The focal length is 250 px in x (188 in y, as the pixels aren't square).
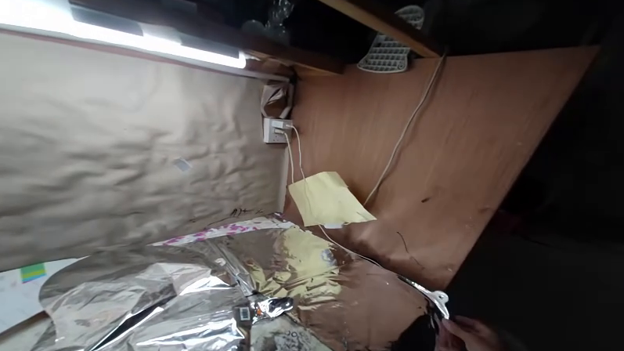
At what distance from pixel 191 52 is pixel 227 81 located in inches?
9.43

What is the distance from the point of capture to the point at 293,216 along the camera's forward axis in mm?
832

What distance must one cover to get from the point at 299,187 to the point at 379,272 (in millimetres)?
370

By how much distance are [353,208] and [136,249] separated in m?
0.57

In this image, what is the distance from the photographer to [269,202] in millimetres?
851

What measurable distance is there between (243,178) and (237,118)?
0.22 metres

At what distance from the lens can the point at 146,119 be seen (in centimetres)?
51.3

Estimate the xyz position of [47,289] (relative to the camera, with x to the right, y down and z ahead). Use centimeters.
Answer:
(-49.1, 28.0, 42.3)

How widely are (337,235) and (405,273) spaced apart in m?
0.22

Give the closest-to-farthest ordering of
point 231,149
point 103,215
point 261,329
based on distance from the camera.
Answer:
point 261,329 < point 103,215 < point 231,149

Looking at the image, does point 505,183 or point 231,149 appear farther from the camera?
point 231,149

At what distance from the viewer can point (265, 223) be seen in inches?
31.30

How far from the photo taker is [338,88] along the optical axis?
2.054ft

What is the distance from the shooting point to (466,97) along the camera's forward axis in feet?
1.43

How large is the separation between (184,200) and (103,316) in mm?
344

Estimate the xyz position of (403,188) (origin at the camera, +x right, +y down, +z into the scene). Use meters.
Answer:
(0.202, 0.042, 0.539)

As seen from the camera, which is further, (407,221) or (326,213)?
(326,213)

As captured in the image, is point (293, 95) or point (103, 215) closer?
point (103, 215)

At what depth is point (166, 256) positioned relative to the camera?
0.58 meters

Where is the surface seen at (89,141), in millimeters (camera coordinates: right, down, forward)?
(-394, -77, 443)

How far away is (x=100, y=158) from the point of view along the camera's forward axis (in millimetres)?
470

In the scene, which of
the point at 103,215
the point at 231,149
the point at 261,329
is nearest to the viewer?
the point at 261,329

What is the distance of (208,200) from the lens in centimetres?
69.1
